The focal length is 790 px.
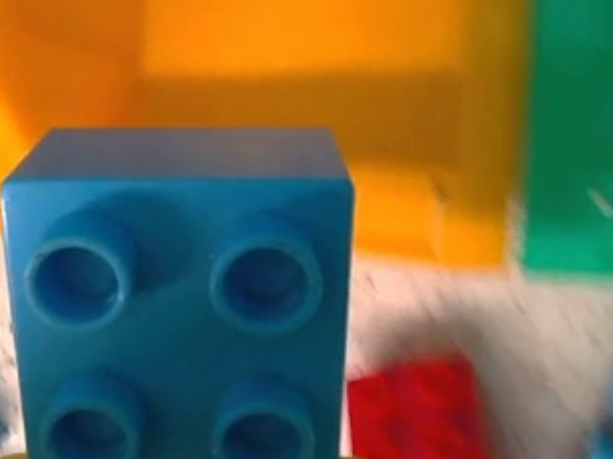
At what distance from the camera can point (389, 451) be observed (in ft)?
0.636

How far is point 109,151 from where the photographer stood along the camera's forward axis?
75mm

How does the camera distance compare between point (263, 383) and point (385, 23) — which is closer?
point (263, 383)

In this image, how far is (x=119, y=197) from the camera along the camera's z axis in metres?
0.067

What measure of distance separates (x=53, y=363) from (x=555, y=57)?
116mm

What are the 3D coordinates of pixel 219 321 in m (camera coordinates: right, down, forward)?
(-0.008, 0.008, 0.072)

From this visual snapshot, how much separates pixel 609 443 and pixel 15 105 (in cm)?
15.8

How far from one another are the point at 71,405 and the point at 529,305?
161 millimetres

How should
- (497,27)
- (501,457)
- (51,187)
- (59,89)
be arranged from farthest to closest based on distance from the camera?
1. (501,457)
2. (59,89)
3. (497,27)
4. (51,187)

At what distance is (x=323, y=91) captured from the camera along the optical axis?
0.728 ft

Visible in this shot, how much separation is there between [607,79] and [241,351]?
0.159m

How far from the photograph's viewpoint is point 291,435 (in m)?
0.076

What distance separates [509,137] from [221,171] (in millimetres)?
110

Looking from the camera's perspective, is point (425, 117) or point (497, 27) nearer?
point (497, 27)

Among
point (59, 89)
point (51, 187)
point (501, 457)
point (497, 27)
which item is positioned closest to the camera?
point (51, 187)

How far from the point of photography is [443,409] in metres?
0.196

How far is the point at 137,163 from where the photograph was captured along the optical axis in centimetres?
7.2

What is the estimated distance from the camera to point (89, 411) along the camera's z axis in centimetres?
7.5

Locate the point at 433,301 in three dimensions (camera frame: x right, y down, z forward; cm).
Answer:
(3.3, 1.9, 21.8)

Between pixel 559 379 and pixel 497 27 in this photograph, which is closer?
pixel 497 27

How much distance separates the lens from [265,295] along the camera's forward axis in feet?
0.237

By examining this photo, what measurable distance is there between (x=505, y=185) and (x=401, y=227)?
26mm

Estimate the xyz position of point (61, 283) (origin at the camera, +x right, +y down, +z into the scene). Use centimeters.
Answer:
(-2.3, 0.5, 7.0)
